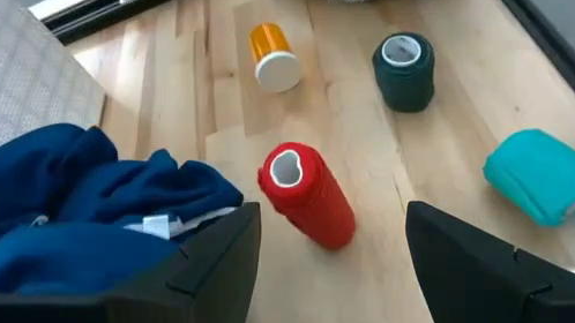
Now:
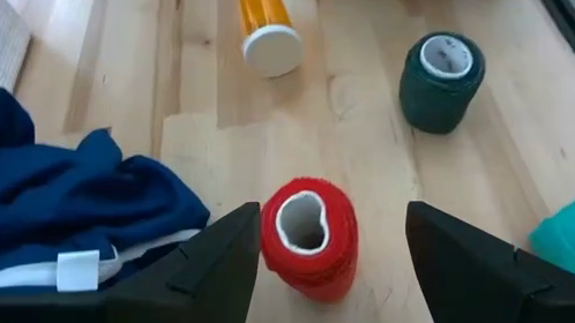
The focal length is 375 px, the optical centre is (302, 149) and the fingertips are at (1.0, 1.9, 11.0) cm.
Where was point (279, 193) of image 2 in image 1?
[271, 154]
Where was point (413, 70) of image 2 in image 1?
[380, 66]
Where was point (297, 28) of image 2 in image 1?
[295, 51]
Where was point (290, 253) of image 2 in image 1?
[280, 188]
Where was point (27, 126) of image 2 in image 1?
[113, 150]
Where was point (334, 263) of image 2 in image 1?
[307, 190]
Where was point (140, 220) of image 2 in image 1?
[194, 201]
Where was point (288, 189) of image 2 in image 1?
[276, 150]
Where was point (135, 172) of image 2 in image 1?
[188, 171]
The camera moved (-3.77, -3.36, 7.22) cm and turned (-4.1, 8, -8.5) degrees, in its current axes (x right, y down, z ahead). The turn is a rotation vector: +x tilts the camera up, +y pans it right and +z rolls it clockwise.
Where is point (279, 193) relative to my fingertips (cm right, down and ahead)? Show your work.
Match in image 1: (271, 154)
Lens distortion: small
Corrected for the turn = (271, 154) rotated by (4.1, -8, 8.5) degrees = (219, 118)
Shift in y = 118 − 193 = -75 px
Pixels from centre = 118 − 149 = -31 px
Depth = (focal length × move down − pixels from centre × move ahead) / shift = (375 × (-3.36) − (-31) × 7.22) / (-75) = (-1260 − (-223.82)) / (-75) = -1036.18 / (-75) = 13.8 cm
Right of the camera = (x − centre x) × depth / focal length = (279 − 302) × 13.8 / 375 = -0.8 cm
Down from the camera = (y − centre y) × depth / focal length = (193 − 149) × 13.8 / 375 = 1.6 cm
Offset = (right, down, depth) − fingertips = (-0.8, 1.6, 13.8) − (1.0, 1.9, 11.0) = (-1.8, -0.3, 2.8) cm
Is that point where the fingertips would close? no
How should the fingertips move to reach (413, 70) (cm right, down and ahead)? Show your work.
Match in image 1: (380, 66)
Lens distortion: small
Corrected for the turn = (380, 66) rotated by (4.1, -8, 8.5) degrees = (341, 48)
Shift in x = 341 − 413 = -72 px
Pixels from centre = 341 − 302 = 39 px
Depth = (focal length × move right − pixels from centre × move ahead) / shift = (375 × (-3.77) − 39 × 7.22) / (-72) = (-1413.75 − 281.58) / (-72) = -1695.33 / (-72) = 23.5 cm
Right of the camera = (x − centre x) × depth / focal length = (413 − 302) × 23.5 / 375 = 7.0 cm
Down from the camera = (y − centre y) × depth / focal length = (70 − 149) × 23.5 / 375 = -5.0 cm
Offset = (right, down, depth) − fingertips = (7.0, -5.0, 23.5) − (1.0, 1.9, 11.0) = (6.0, -6.9, 12.5) cm
Is that point where the fingertips would close? no
